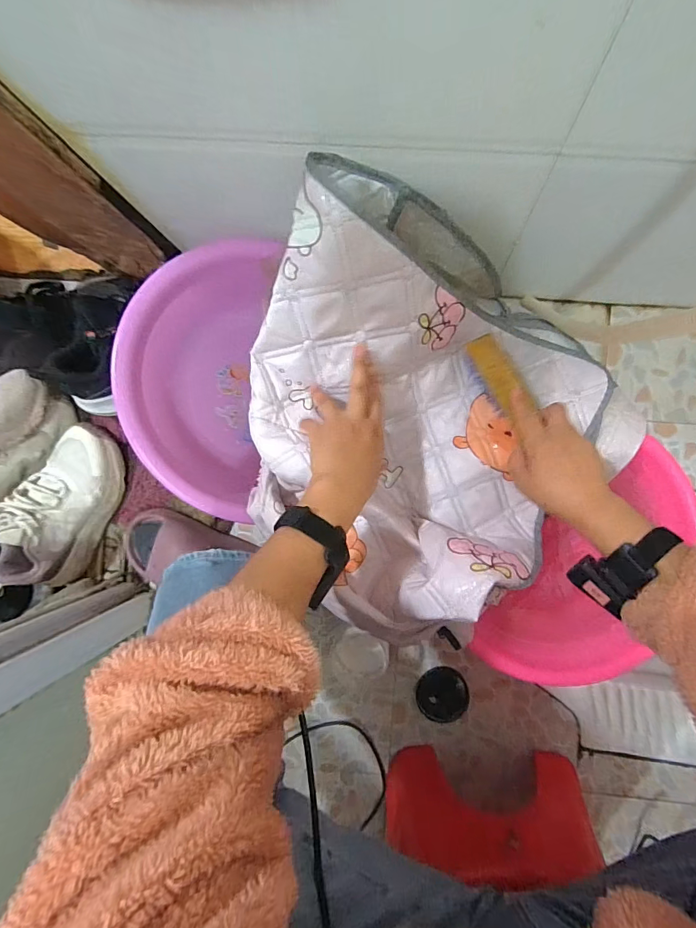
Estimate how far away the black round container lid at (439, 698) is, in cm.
66.4
